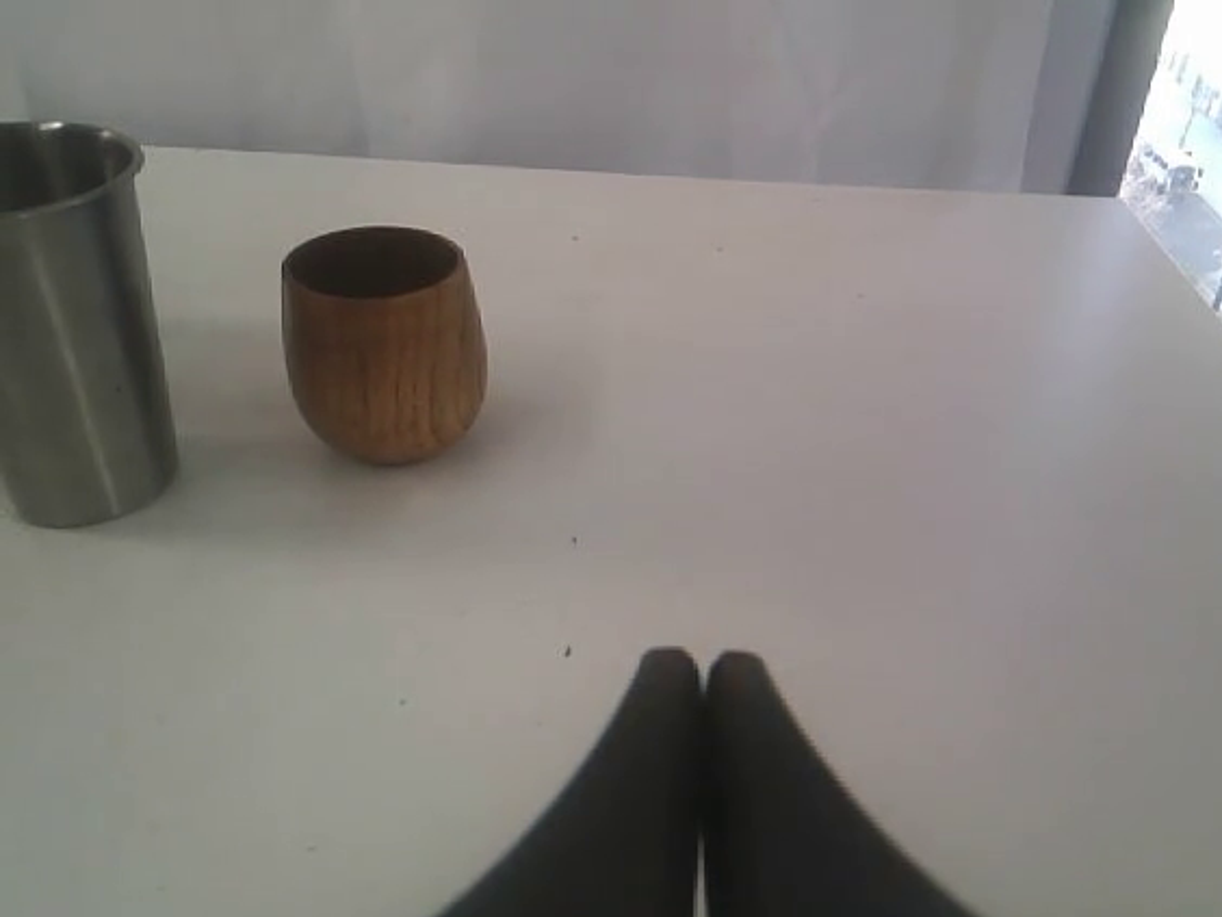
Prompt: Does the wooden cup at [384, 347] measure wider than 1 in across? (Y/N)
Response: Y

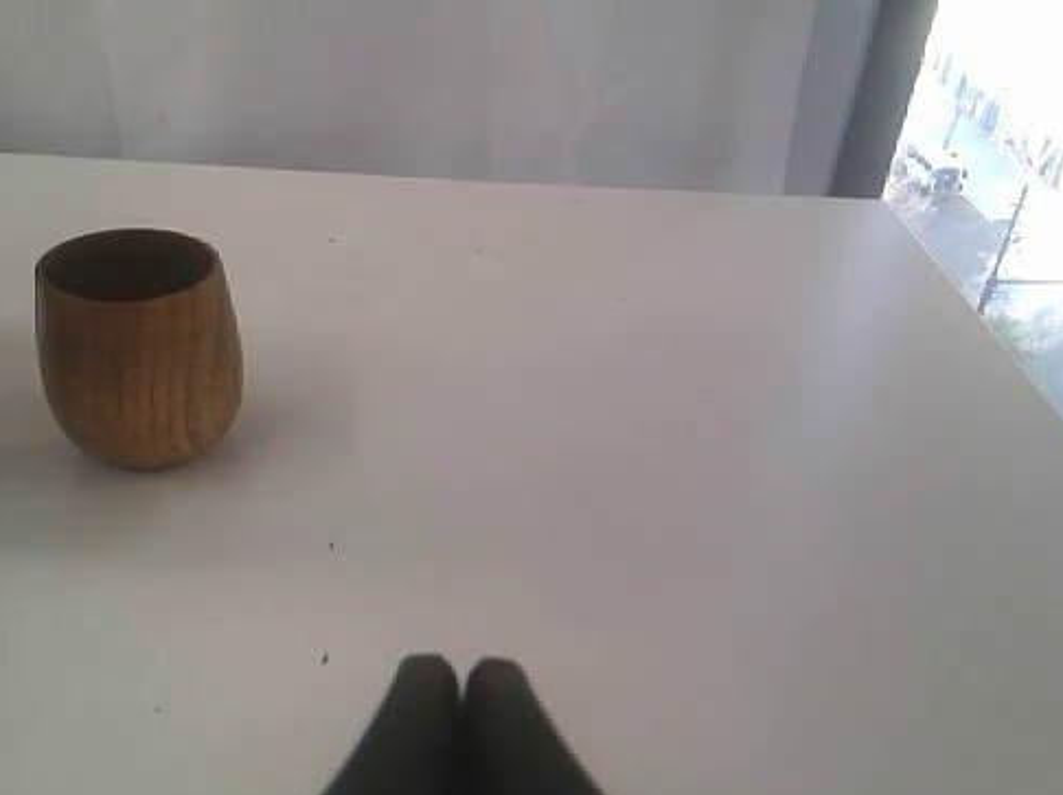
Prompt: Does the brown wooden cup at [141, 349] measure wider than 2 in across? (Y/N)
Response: Y

